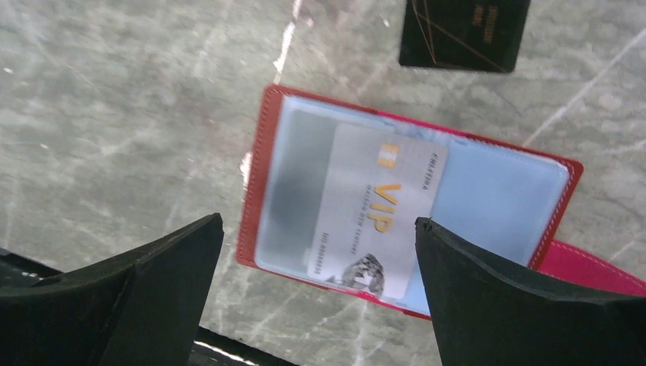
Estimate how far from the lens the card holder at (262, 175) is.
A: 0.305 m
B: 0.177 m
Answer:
B
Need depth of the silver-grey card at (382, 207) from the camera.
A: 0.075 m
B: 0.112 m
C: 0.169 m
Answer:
C
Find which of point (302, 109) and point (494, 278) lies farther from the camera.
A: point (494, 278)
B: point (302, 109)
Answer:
B
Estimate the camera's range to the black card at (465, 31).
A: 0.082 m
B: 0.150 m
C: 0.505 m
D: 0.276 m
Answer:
B
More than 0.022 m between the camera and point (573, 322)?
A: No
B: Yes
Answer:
B
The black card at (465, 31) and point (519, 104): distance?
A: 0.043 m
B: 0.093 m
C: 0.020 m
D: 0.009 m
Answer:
A
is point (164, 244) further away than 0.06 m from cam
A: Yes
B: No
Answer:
A
